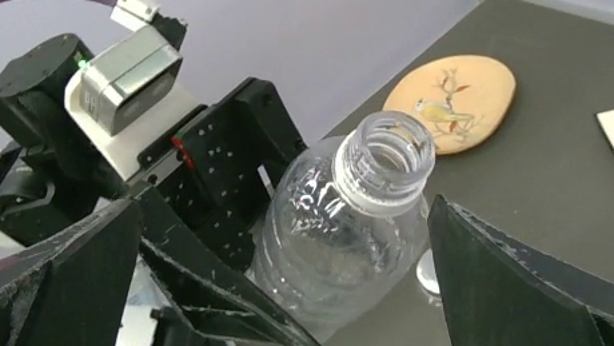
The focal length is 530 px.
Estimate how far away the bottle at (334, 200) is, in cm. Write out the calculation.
Physical size ≈ 6.3 cm
Endpoints: (292, 162), (408, 267)
Size in pixels = √((408 − 292)² + (267 − 162)²) = 156 px
Depth = focal length × physical size / size in pixels = 530 × 6.3 / 156 = 21.4 cm
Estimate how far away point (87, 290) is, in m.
0.11
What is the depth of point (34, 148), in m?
0.32
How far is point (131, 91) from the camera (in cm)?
23.0
